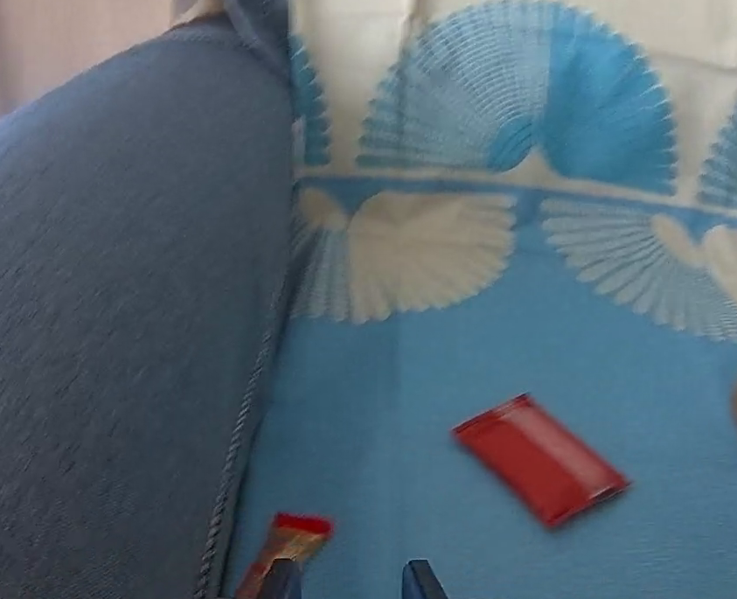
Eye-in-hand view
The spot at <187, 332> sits 22.5 cm from the camera.
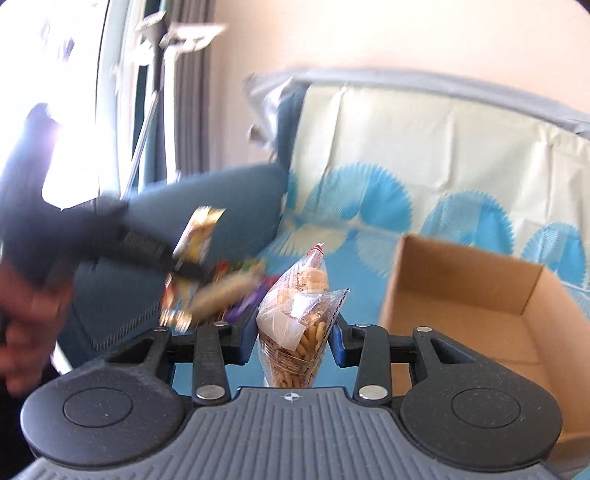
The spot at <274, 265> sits 57.2 cm from the camera.
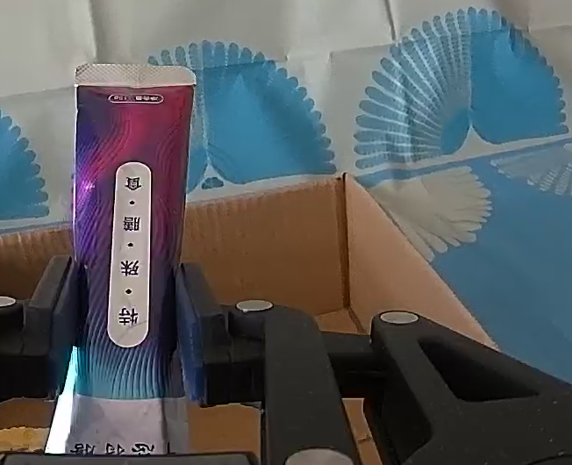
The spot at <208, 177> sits 66.4 cm from the camera.
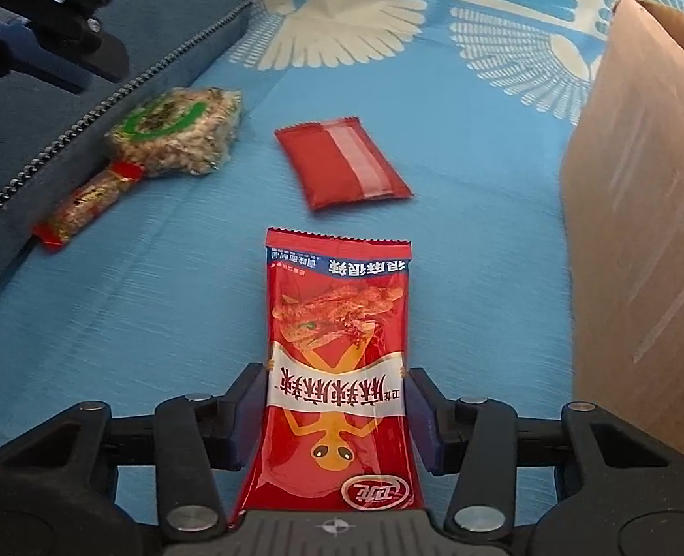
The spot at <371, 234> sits 24.6 cm from the camera.
